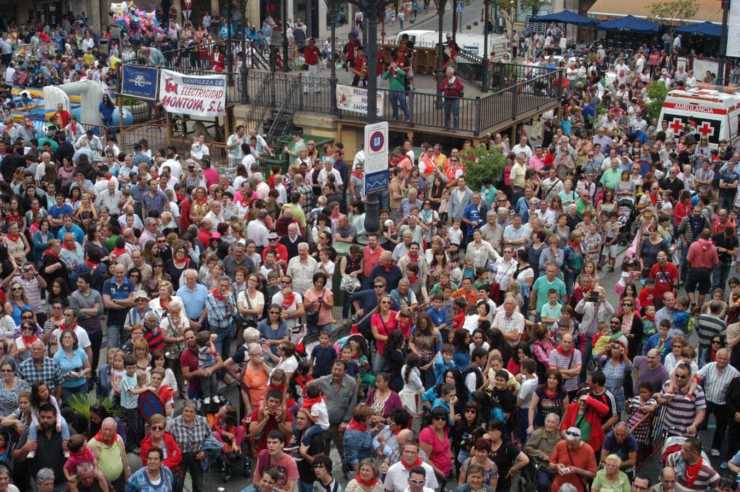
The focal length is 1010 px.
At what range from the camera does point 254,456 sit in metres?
10.9

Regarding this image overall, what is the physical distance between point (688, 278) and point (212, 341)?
739 cm

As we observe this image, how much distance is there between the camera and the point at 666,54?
37.4 metres

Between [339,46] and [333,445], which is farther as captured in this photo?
[339,46]

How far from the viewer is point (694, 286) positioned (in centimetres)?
1515

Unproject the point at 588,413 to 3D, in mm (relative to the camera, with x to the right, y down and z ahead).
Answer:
(2215, 1692, 10211)

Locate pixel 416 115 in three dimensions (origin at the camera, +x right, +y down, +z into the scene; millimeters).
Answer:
(1047, -2949, 22703)

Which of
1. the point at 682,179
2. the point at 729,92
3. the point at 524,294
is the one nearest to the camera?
the point at 524,294

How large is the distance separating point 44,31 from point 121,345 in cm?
2798

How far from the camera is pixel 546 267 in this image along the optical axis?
13.8m

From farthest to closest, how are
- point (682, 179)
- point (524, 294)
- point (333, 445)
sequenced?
point (682, 179) > point (524, 294) > point (333, 445)

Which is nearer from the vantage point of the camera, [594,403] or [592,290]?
[594,403]

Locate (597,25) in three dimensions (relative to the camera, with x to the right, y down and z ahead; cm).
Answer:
(970, -941, 4300)

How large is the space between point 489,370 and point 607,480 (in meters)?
2.04

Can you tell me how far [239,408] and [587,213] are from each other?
648 centimetres

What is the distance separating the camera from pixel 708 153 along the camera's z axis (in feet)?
69.3

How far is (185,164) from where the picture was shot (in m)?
22.5

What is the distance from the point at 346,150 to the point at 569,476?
1445cm

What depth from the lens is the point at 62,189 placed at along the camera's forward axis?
17266 millimetres

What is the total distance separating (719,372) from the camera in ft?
36.2

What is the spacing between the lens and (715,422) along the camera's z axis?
12055 millimetres

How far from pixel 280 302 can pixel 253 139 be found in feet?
27.0

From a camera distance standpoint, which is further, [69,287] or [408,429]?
[69,287]
